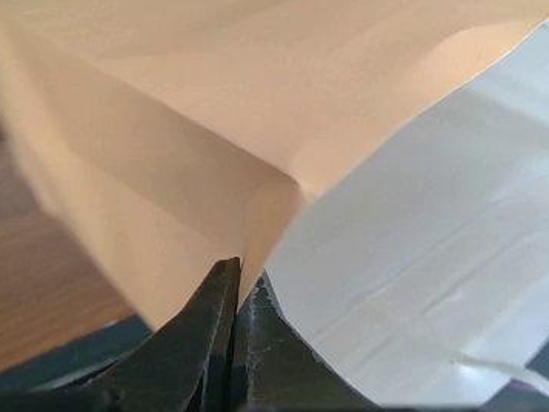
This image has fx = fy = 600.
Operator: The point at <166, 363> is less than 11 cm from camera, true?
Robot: yes
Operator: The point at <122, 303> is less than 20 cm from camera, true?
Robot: no
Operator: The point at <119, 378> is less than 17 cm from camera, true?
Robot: yes
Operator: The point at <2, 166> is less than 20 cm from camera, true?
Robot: no
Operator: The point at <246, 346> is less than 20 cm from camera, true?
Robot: yes
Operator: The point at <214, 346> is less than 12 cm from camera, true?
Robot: yes
